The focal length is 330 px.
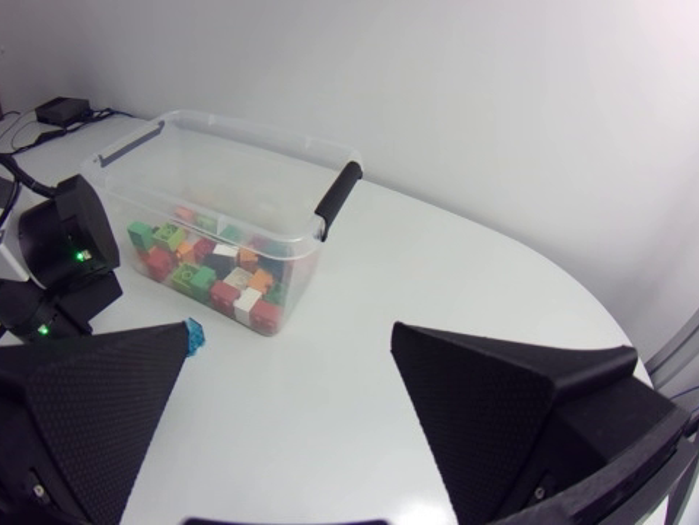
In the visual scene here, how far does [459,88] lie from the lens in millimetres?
502

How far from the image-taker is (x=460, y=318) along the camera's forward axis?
45.5cm

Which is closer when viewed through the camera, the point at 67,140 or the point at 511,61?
the point at 511,61

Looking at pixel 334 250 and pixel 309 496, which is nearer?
pixel 309 496

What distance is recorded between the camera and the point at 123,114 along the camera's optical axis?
764mm

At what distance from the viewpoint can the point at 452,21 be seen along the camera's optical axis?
1.396 feet

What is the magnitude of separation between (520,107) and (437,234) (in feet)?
0.921

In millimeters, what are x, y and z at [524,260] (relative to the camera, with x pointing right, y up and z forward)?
(348, 0, 589)

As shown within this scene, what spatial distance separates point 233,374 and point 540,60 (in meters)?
0.650

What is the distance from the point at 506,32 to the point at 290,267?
1.679 ft

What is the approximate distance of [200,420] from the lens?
0.934 feet

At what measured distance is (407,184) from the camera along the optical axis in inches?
26.18

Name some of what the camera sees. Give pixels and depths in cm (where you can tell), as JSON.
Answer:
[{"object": "black handle", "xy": [335, 191], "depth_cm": 28.7}, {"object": "clear plastic box", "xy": [236, 139]}]

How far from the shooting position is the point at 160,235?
298 mm

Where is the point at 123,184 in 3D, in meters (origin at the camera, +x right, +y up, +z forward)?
(-0.209, 0.072, 0.250)

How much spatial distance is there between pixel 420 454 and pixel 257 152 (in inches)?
15.92

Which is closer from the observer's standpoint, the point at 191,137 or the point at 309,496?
the point at 309,496

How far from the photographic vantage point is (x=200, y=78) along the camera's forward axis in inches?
24.97
